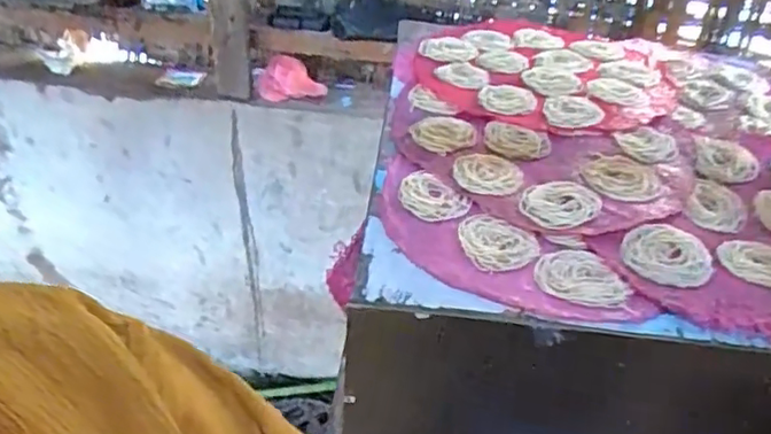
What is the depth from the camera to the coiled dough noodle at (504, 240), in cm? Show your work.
Edges: (459, 223), (533, 260)
Real span across the view ≈ 7.6 cm
Span in the image = √((533 - 459)² + (260 - 223)²) = 83 px
Focal length ≈ 670 px
Distance from the camera = focal length · real span / span in the image = 670 · 7.6 / 83 = 61.3 cm
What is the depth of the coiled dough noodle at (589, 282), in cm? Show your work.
Edges: (536, 262), (630, 295)
Real span across the view ≈ 8.7 cm
Span in the image = √((630 - 536)² + (295 - 262)²) = 100 px
Distance from the camera = focal length · real span / span in the image = 670 · 8.7 / 100 = 58.3 cm
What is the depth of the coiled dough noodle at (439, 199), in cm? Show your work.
Edges: (404, 177), (462, 216)
Real span across the view ≈ 6.8 cm
Span in the image = √((462 - 404)² + (216 - 177)²) = 70 px
Distance from the camera = focal length · real span / span in the image = 670 · 6.8 / 70 = 65.1 cm
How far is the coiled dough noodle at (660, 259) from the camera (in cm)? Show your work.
Edges: (623, 237), (712, 274)
Real span across the view ≈ 8.7 cm
Span in the image = √((712 - 623)² + (274 - 237)²) = 96 px
Distance from the camera = focal length · real span / span in the image = 670 · 8.7 / 96 = 60.7 cm
